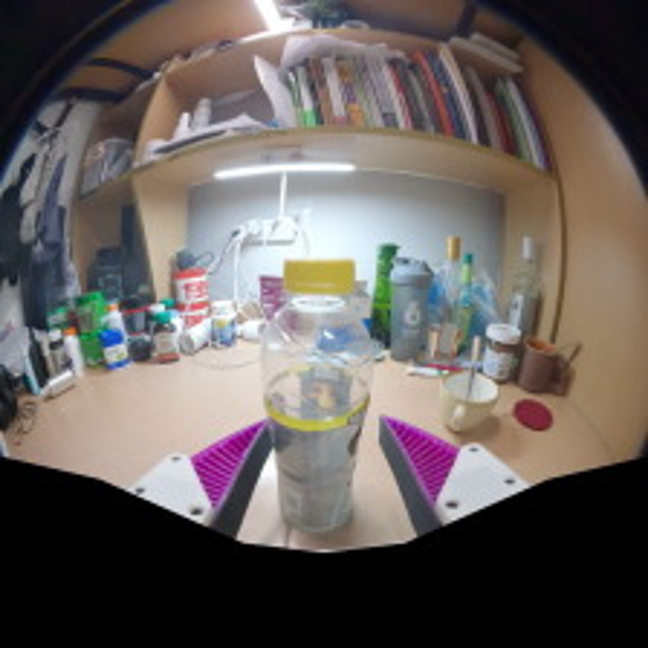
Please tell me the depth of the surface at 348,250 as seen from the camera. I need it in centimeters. approx. 77.6 cm
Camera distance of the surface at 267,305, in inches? approx. 25.5 in
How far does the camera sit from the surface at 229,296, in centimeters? approx. 84.5 cm
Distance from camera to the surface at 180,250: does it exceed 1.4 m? no
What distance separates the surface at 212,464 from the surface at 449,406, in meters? approx. 0.303 m
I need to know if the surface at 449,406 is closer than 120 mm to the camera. no
